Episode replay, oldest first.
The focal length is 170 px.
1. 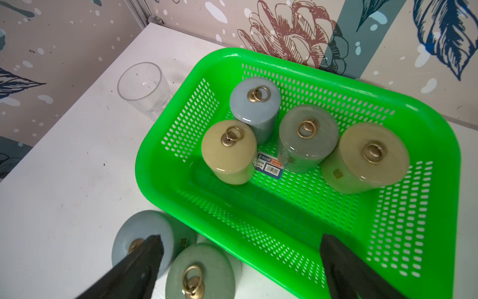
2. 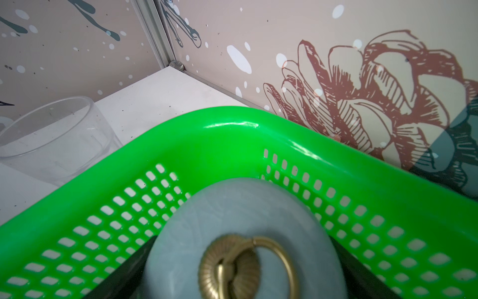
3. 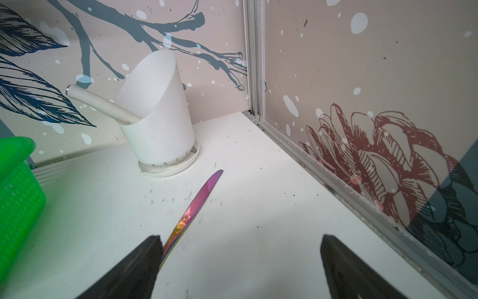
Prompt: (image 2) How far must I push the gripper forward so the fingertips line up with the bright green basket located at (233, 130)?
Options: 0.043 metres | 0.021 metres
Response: 0.043 metres

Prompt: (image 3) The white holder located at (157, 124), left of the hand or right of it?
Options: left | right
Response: left

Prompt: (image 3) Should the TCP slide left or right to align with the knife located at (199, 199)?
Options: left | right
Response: left

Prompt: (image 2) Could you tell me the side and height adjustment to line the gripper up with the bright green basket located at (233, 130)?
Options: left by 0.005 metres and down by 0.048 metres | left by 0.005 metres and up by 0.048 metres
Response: left by 0.005 metres and up by 0.048 metres

